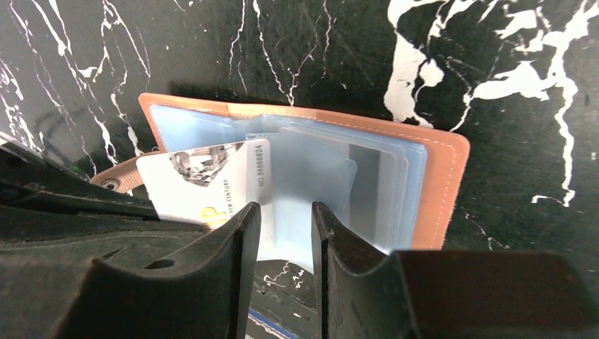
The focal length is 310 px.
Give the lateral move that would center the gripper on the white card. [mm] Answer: left by 35 mm
